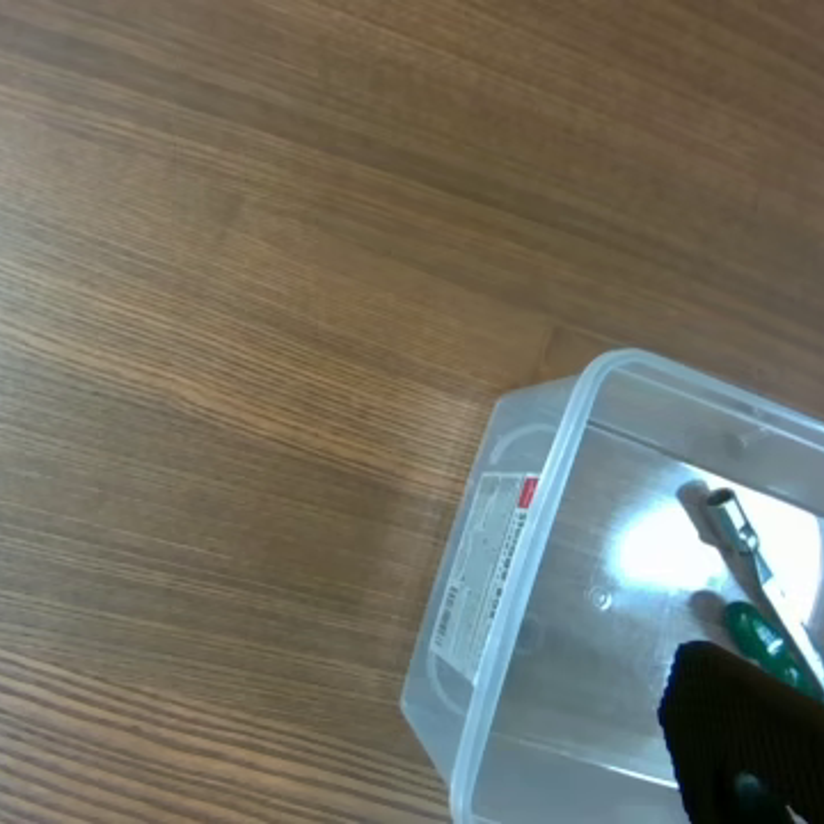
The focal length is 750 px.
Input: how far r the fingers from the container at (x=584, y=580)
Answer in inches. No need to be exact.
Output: 12
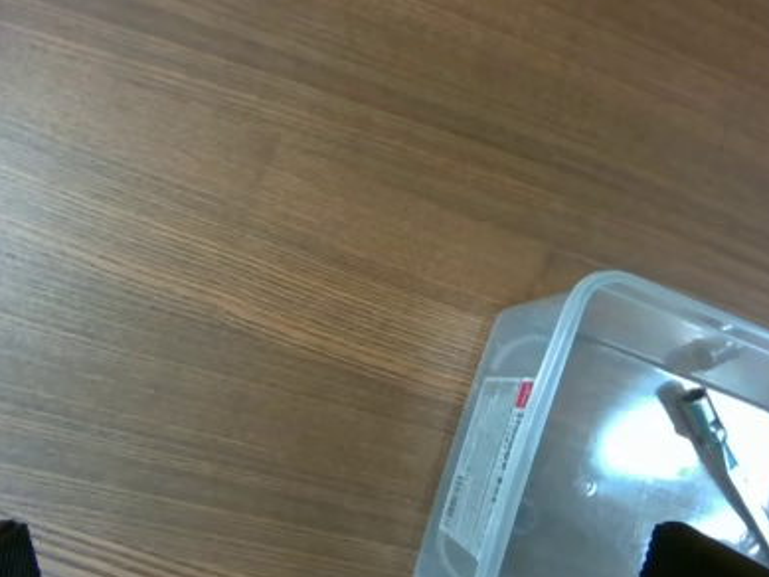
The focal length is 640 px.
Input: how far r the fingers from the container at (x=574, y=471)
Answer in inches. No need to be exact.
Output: 12
